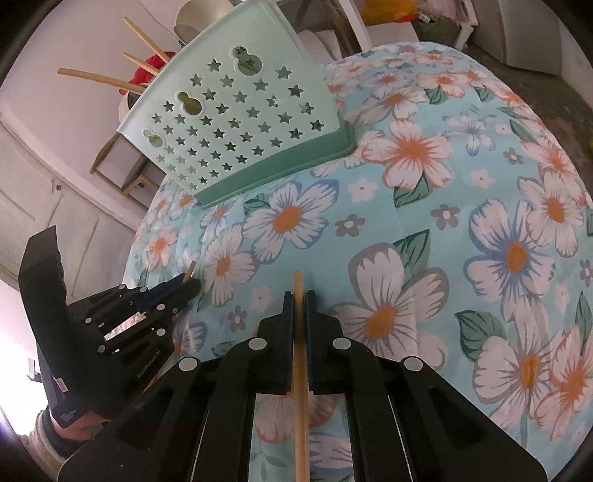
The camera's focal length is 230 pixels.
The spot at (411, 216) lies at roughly 11.9 centimeters from the camera.
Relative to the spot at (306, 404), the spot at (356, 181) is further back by 5.4 centimeters.
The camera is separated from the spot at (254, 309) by 13.9 centimeters.
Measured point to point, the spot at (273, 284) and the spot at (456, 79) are 27.0 centimeters apart.
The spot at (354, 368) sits 6.5 centimeters from the camera.
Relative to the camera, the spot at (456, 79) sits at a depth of 15.2 centimeters.
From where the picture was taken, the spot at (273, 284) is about 13.8 centimeters away.
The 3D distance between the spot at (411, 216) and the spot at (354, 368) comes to 9.0 centimeters.
